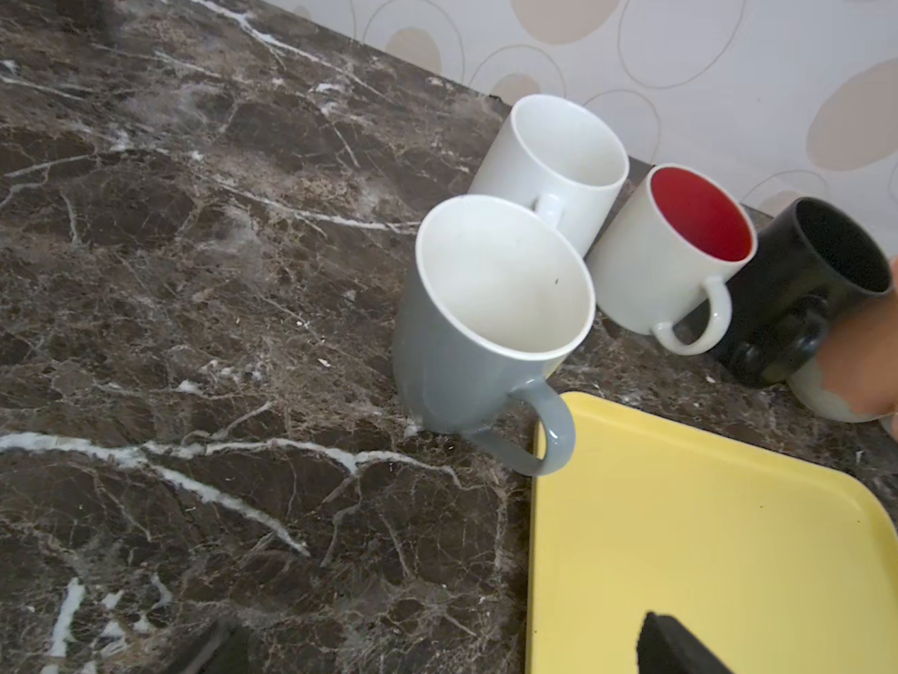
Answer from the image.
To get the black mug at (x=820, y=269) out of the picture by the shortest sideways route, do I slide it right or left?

Right.

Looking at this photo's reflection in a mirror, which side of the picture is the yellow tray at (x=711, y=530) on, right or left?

Left.

